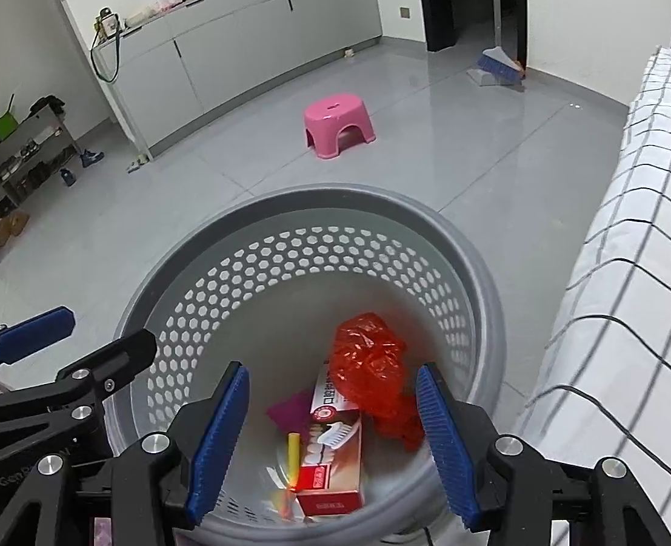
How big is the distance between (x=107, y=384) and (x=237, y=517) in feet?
0.40

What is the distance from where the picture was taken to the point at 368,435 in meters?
0.37

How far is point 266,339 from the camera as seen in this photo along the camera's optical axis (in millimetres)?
376

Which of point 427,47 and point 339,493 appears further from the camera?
point 427,47

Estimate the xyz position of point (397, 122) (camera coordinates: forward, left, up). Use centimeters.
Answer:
(172.7, -30.8, 74.3)

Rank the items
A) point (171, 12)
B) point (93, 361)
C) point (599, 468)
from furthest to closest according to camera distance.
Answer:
1. point (171, 12)
2. point (93, 361)
3. point (599, 468)

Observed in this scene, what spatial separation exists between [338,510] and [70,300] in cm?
166.4

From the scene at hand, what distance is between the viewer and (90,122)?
8.941 feet

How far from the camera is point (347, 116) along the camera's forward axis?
152.9 cm

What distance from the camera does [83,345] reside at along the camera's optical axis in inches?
47.24

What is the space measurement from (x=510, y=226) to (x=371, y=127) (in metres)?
0.81

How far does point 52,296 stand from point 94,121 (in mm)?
2203

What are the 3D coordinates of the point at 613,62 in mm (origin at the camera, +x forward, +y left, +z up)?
(1414, -1574, 1213)

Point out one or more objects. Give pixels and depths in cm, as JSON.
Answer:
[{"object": "red-and-white toothpaste box", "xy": [331, 455], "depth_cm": 29.5}]

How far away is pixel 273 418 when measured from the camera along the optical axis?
0.41 m

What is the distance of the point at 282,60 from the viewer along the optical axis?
7.359 feet

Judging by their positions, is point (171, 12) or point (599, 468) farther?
point (171, 12)

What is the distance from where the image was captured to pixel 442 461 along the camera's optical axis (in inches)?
3.35
